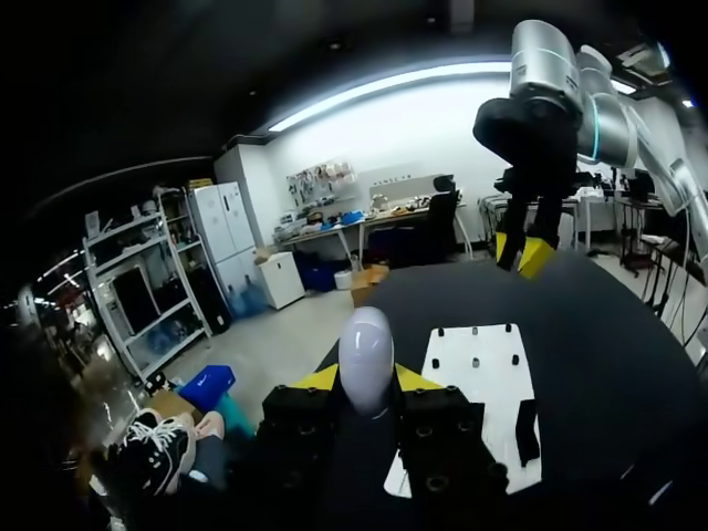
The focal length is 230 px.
Tell me the distance between the case at (366,351) and the spot at pixel (385,439). Give it in feet. -> 0.7 ft
Does the camera see the case at (366,351) from a shorter distance than the spot at pixel (221,324)? -> yes
How far off is the spot at pixel (416,121) from whoever took this picture? Give it in feet. -> 8.4 ft
Next, the distance between the spot at pixel (361,133) and the spot at pixel (221,324). Give it in feet. -> 10.5 ft
How much distance separates the camera from the spot at pixel (278,322)? Give it in feet. -> 7.9 ft
Is the spot at pixel (361,133) nearer to the camera than the spot at pixel (497,410), or the other way round? -> the spot at pixel (497,410)
